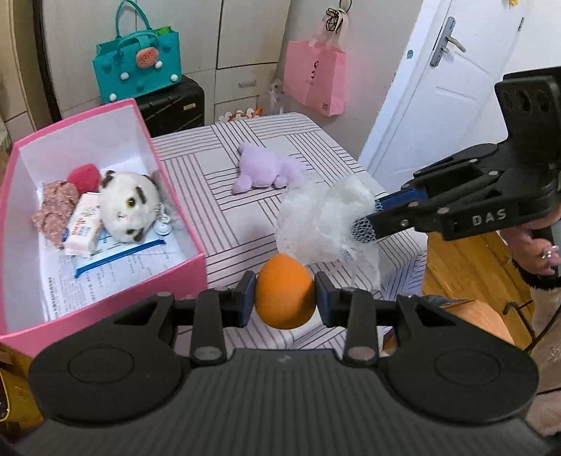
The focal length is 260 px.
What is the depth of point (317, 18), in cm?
88.5
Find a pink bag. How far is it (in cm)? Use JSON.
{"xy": [316, 64], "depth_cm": 91.3}
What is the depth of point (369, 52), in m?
0.761
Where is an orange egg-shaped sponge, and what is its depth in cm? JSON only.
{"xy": [285, 293], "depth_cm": 13.5}
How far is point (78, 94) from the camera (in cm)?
67.8
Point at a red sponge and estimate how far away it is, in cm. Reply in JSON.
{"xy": [86, 178], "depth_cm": 29.1}
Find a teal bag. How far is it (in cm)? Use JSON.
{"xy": [133, 65], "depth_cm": 63.4}
